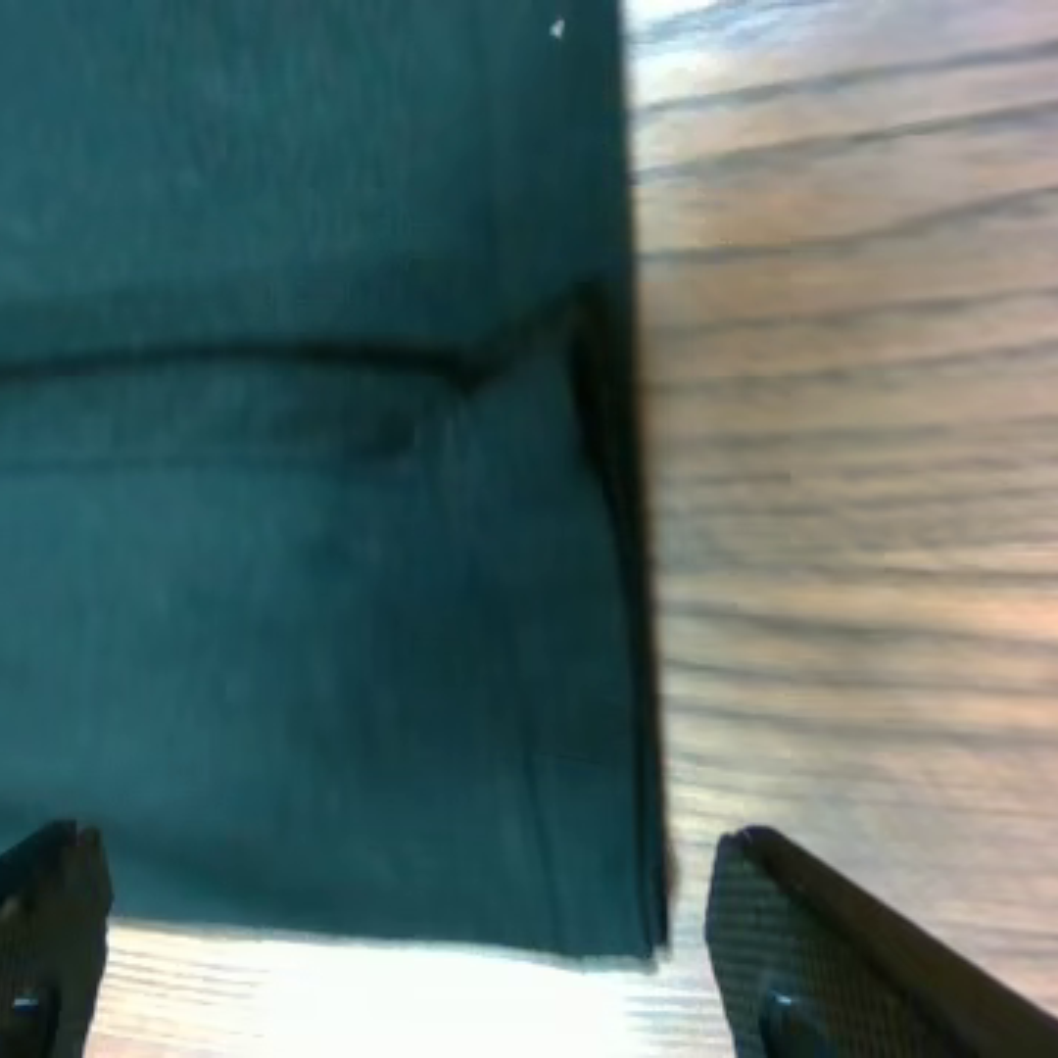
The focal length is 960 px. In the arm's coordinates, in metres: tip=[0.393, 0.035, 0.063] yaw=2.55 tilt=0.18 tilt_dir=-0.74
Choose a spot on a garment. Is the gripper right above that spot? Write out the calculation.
Garment: at (57, 483)
Going straight down, the gripper lands at: (482, 581)
Offset right in the image ≈ -0.074 m
Offset up in the image ≈ 0.010 m
Image right, in the arm's axes = (cos(yaw), sin(yaw)) = (cos(2.55), sin(2.55)) = (-0.830, 0.558)
Image up, in the arm's axes = (-sin(yaw), cos(yaw)) = (-0.558, -0.830)
Move = offset right * image right + offset up * image up = -0.074 * (-0.830, 0.558) + 0.010 * (-0.558, -0.830) = (0.056, -0.050) m
Target = tip + move = (0.393, 0.035) + (0.056, -0.050) = (0.449, -0.015) m
Distance to move = sqrt(0.056^2 + (-0.050)^2) = 0.075 m
Lined up (within 0.02 m)? 0.075 >= 0.02, so no
